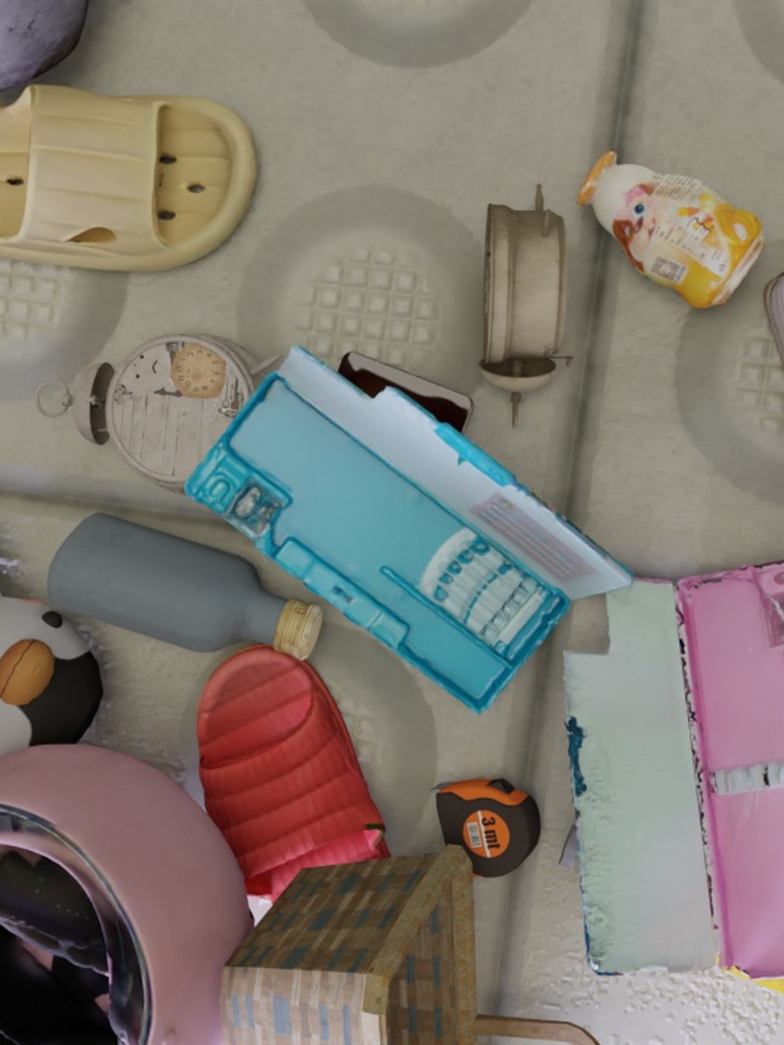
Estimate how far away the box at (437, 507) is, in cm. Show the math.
Opposite edges: (244, 403), (547, 638)
Real span ~ 22.3 cm
Span in the image = sqrt((547 - 244)**2 + (638 - 403)**2) = 383 px
Focal length ~ 1330 px
Depth = focal length * real span / span in the image = 1330 * 22.3 / 383 = 77.4 cm
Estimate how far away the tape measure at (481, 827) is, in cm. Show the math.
Opposite edges: (440, 825), (541, 825)
Real span ~ 6.2 cm
Span in the image = 541 - 440 = 101 px
Depth = focal length * real span / span in the image = 1330 * 6.2 / 101 = 81.6 cm
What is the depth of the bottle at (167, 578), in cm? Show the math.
Opposite edges: (54, 553), (318, 637)
Real span ~ 17.0 cm
Span in the image = sqrt((318 - 54)**2 + (637 - 553)**2) = 277 px
Depth = focal length * real span / span in the image = 1330 * 17.0 / 277 = 81.6 cm
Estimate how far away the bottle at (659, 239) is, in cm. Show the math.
Opposite edges: (588, 174), (747, 276)
Real span ~ 11.1 cm
Span in the image = sqrt((747 - 588)**2 + (276 - 174)**2) = 189 px
Depth = focal length * real span / span in the image = 1330 * 11.1 / 189 = 78.1 cm
